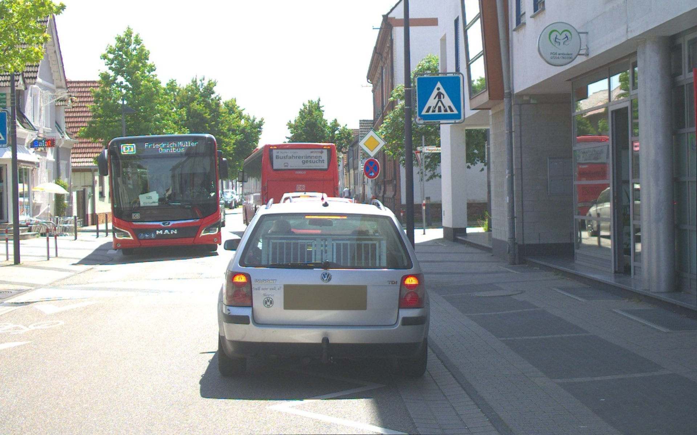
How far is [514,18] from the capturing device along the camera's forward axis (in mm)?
23351

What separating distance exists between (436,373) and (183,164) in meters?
19.9

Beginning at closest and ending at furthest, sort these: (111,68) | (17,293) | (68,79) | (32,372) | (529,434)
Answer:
(529,434), (32,372), (17,293), (68,79), (111,68)

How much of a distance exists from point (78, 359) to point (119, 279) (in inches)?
420

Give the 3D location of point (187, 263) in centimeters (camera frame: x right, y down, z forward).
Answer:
(-335, 105, 2629)

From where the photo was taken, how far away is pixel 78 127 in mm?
56350

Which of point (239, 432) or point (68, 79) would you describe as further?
point (68, 79)

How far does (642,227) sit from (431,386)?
307 inches

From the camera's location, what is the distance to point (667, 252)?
1465 cm

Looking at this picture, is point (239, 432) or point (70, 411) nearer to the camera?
point (239, 432)

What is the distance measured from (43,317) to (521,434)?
973 cm

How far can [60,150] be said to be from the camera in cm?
5231

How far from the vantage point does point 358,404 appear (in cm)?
898

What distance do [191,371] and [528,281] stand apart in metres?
9.69

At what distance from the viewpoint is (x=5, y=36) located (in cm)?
1874

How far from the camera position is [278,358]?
966 cm

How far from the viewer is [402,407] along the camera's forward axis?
907 cm

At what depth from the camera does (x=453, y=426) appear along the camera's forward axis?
884 cm

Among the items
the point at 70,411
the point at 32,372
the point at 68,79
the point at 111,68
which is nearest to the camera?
the point at 70,411

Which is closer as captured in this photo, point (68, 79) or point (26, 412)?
point (26, 412)

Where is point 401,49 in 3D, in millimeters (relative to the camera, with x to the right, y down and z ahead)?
(2728, -7997, 61179)

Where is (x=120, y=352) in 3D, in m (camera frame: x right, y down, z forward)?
(-2.19, 1.35, 12.08)

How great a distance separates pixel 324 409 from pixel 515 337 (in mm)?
4324
